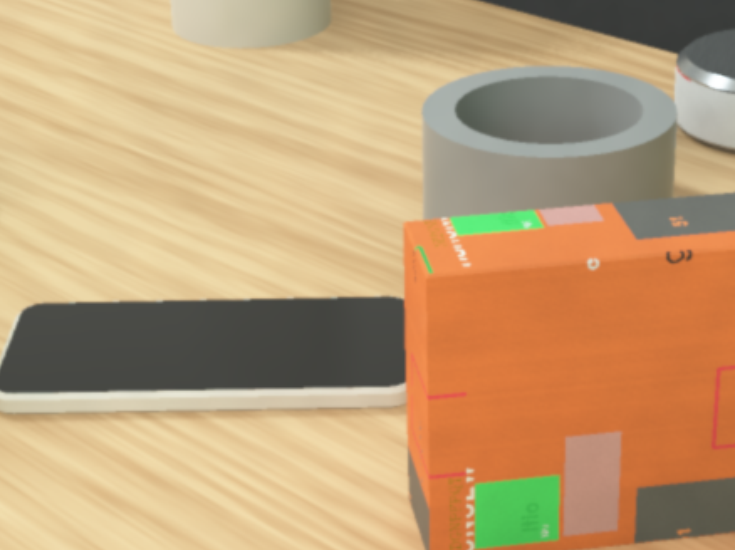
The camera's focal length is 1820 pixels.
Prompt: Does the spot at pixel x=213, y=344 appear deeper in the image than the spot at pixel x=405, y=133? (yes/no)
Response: No.

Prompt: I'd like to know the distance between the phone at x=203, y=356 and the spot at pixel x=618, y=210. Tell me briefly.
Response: ~17.8 cm

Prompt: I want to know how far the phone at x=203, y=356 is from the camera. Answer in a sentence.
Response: That's 64.0 cm.

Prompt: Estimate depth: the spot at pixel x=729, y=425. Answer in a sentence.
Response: The camera is 53.1 cm from the spot at pixel x=729, y=425.

